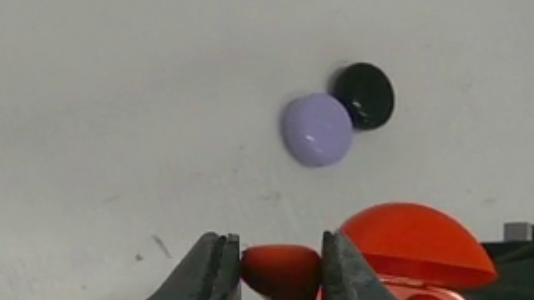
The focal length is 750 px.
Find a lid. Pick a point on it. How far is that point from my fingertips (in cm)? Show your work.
Where the fingertips would meet: at (280, 249), depth ≈ 14.9 cm
Lid: at (403, 238), depth ≈ 18.3 cm
Ahead = object depth − fingertip depth = 18.3 − 14.9 = 3.4 cm
Right of the fingertips ≈ 3.0 cm
Down from the fingertips ≈ 0.1 cm
Distance = √(ahead² + right² + down²) = √(3.4² + 3.0² + 0.1²) = 4.5 cm
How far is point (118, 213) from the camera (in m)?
0.420
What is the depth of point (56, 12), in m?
0.425
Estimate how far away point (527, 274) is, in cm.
21.0
